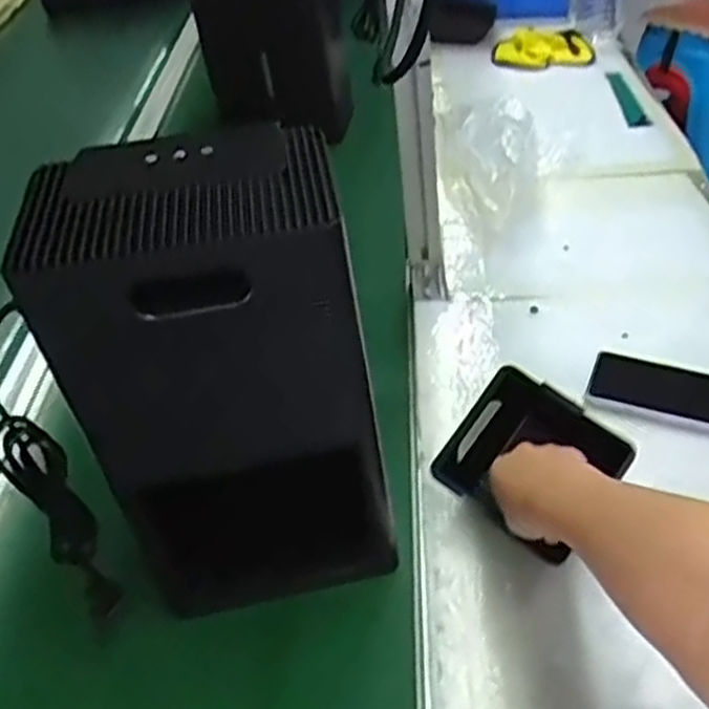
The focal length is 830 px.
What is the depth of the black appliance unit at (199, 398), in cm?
61.8
